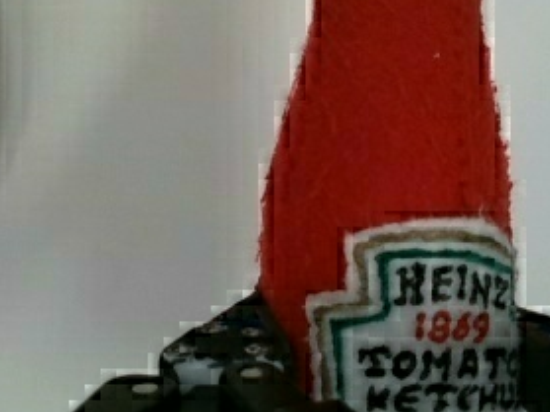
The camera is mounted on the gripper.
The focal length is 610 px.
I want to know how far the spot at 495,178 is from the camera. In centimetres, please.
Roughly 14.5 centimeters.
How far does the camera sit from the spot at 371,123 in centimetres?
It's about 14.2 centimeters away.
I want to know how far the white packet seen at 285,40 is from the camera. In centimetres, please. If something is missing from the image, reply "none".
none
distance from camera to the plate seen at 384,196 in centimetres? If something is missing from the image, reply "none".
none
